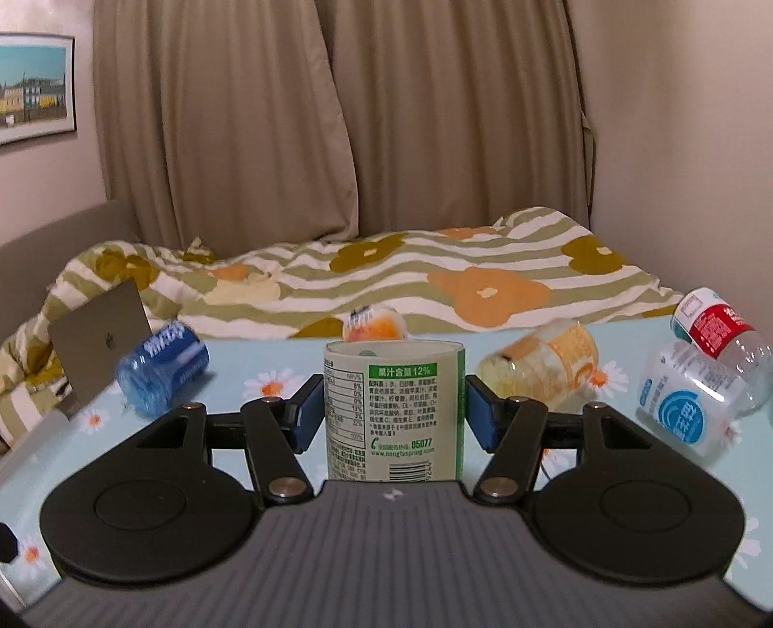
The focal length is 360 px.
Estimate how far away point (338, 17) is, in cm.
105.4
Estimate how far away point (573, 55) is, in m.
1.043
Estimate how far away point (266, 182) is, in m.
1.366
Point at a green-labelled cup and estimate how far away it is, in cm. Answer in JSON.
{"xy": [394, 411], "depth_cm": 11.1}
